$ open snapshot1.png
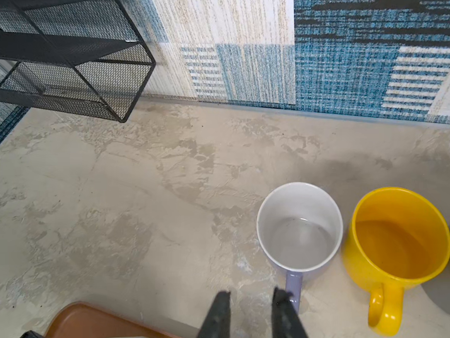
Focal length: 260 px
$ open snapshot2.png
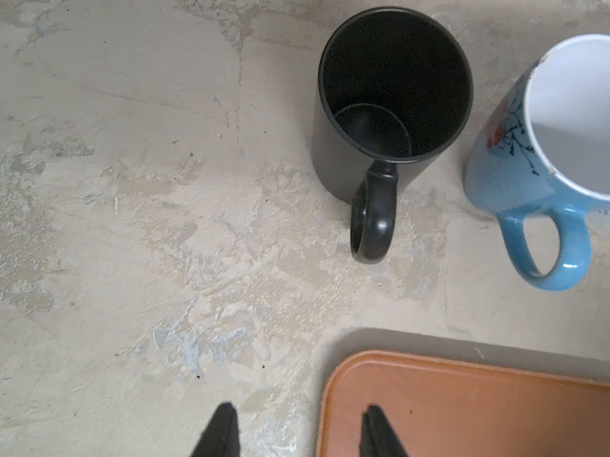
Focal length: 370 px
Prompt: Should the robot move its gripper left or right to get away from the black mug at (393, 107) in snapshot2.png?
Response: Left.

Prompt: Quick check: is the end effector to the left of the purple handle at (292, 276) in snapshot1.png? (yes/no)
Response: Yes.

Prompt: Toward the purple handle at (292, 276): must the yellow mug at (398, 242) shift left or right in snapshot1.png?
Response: Left.

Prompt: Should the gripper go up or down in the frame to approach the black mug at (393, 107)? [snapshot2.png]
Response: Up.

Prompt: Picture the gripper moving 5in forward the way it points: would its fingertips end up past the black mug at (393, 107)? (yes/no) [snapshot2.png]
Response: No.

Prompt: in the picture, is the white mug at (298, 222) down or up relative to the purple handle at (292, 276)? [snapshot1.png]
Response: Up.

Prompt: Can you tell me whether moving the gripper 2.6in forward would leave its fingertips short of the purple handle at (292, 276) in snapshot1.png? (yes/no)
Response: Yes.

